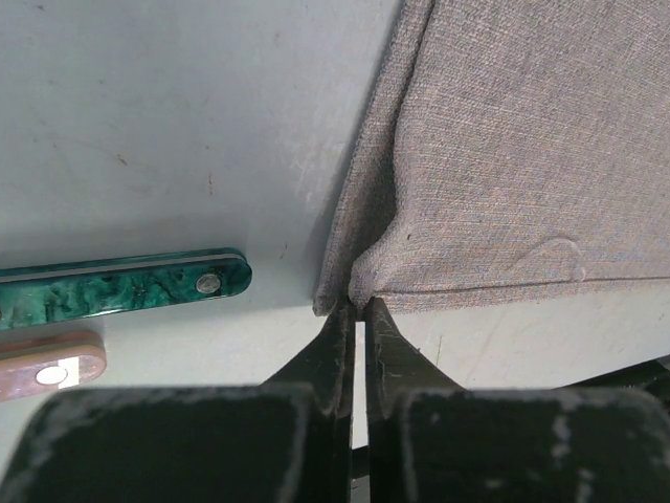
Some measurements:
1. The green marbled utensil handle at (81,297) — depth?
10.7 cm
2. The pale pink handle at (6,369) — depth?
10.9 cm
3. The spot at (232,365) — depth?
15.2 cm
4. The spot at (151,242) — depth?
11.5 cm
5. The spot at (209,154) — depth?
10.8 cm
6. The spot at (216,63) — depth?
9.7 cm
